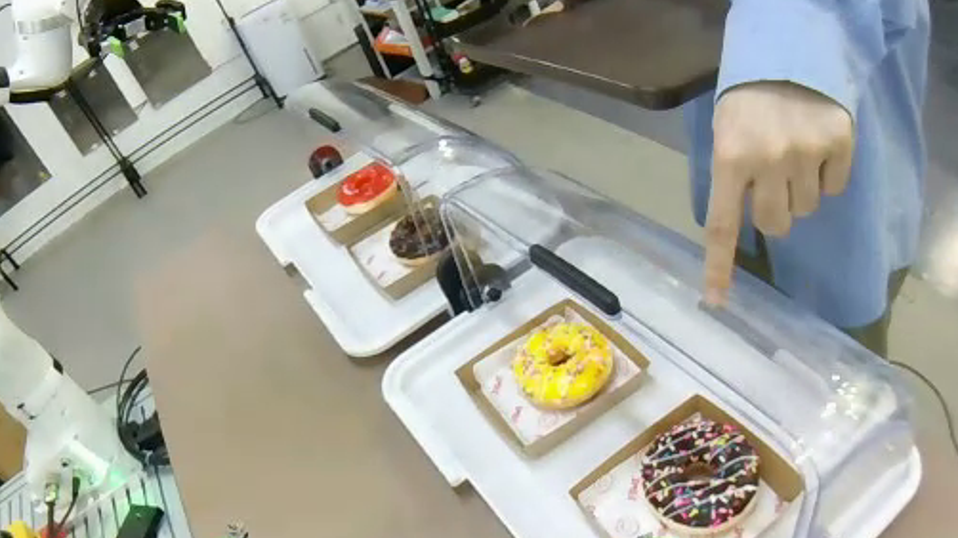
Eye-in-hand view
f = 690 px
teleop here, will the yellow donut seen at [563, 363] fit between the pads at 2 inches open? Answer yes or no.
no

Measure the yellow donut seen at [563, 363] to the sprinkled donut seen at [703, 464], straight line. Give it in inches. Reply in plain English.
The distance of the yellow donut seen at [563, 363] from the sprinkled donut seen at [703, 464] is about 6.9 inches.

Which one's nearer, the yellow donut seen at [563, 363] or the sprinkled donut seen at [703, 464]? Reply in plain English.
Comparing the yellow donut seen at [563, 363] with the sprinkled donut seen at [703, 464], the nearer to the camera is the sprinkled donut.

